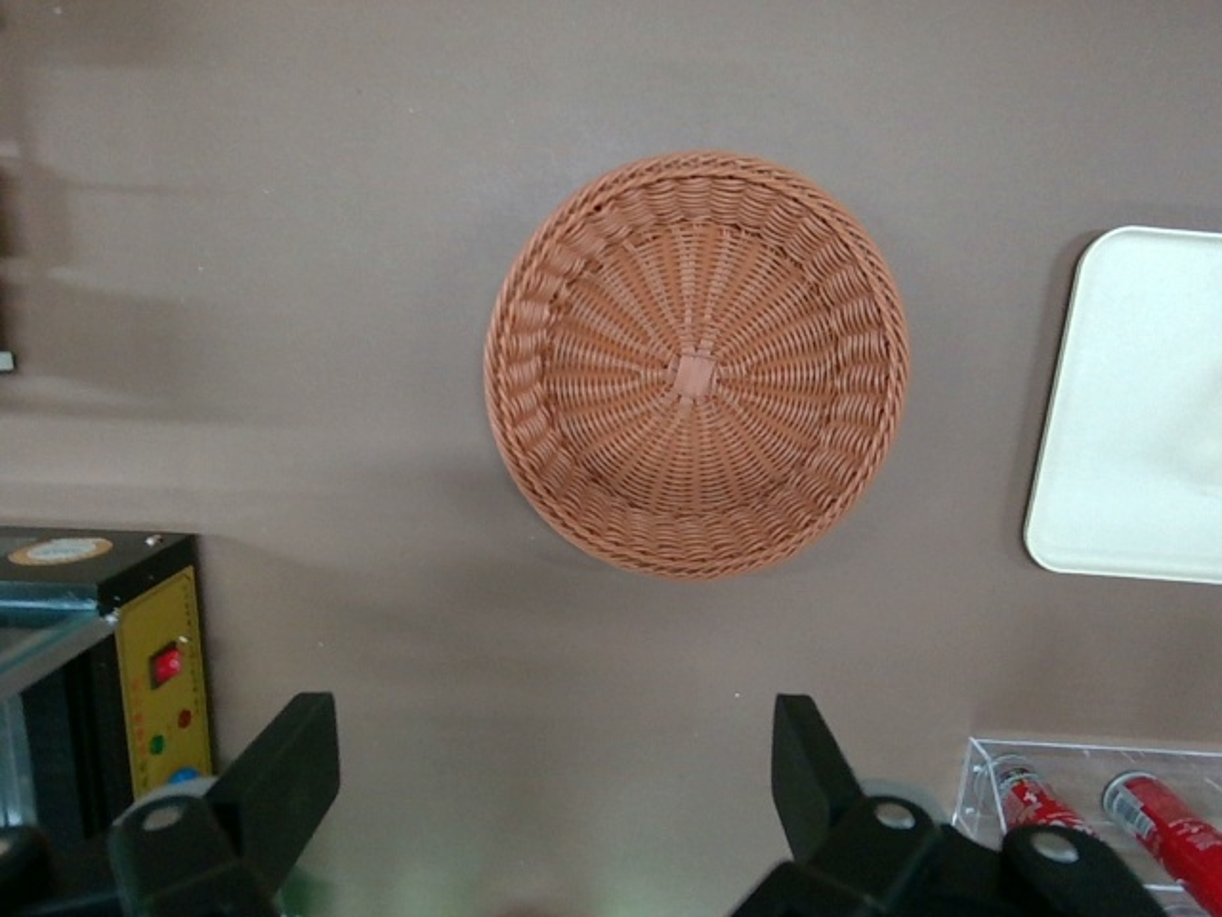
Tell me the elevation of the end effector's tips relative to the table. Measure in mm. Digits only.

418

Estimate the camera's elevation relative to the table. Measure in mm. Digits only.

567

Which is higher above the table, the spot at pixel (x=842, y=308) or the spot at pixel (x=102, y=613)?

spot at pixel (x=102, y=613)

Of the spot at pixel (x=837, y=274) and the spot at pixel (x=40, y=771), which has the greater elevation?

spot at pixel (x=40, y=771)

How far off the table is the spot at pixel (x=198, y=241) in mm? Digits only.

0

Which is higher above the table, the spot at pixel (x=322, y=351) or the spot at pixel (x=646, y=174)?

spot at pixel (x=646, y=174)

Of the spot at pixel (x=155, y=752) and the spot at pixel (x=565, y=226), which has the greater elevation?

spot at pixel (x=155, y=752)

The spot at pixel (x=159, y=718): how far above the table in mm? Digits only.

74

